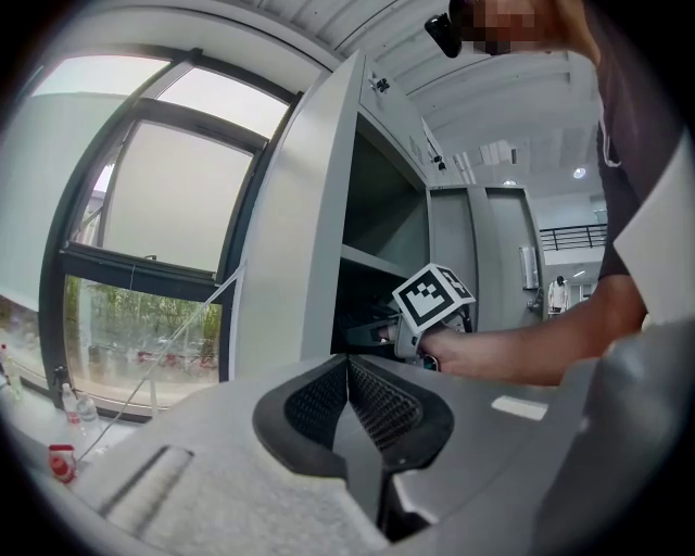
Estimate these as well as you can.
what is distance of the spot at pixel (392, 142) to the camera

~25.9 cm.

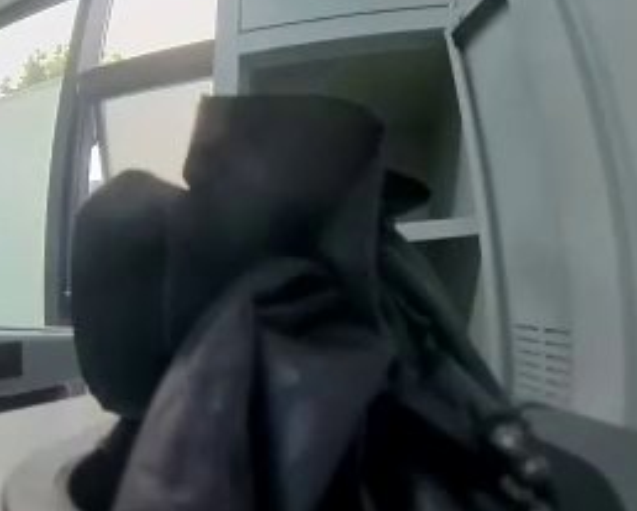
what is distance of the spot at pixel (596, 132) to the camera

~20.8 cm.

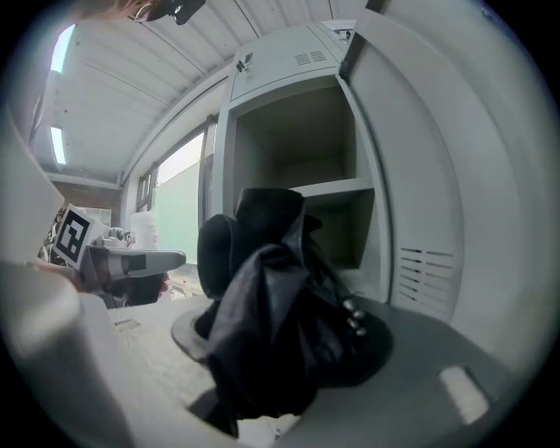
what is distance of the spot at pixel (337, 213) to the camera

~52.7 cm.

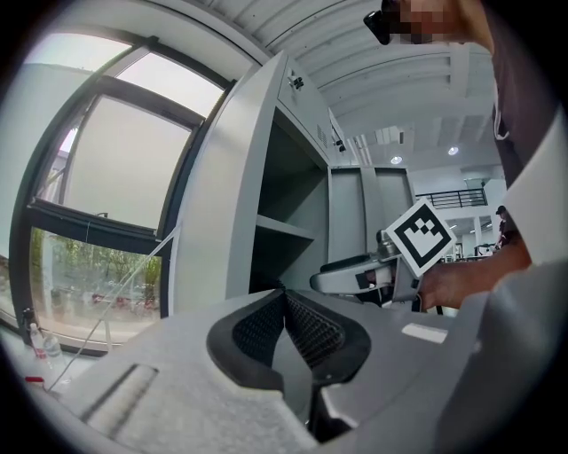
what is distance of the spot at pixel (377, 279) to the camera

~14.0 cm.

